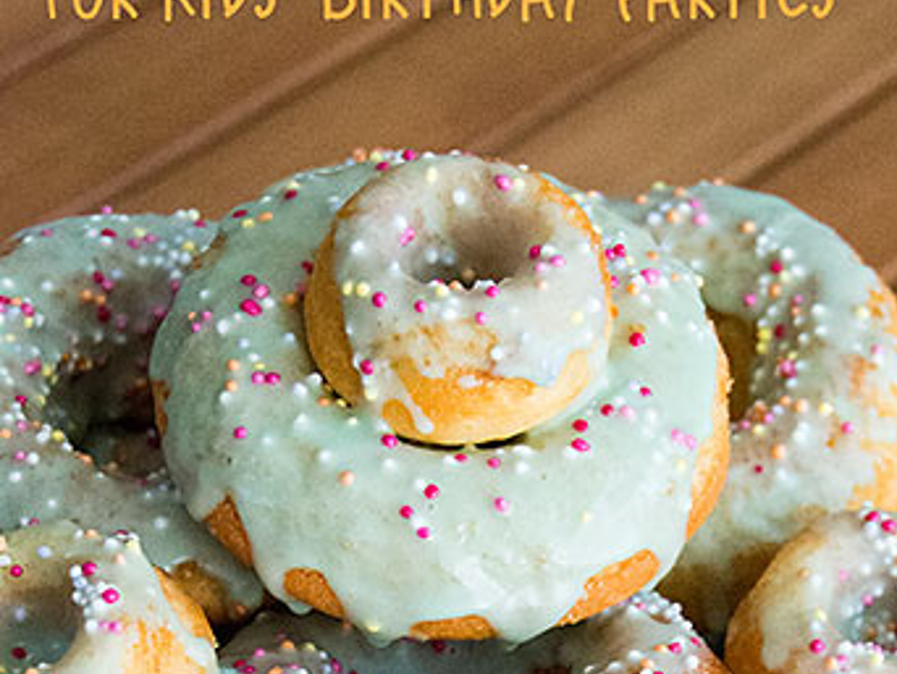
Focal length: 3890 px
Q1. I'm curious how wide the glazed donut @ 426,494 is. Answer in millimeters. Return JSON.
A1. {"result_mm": 82}

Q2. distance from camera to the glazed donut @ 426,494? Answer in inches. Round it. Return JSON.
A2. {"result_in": 22}

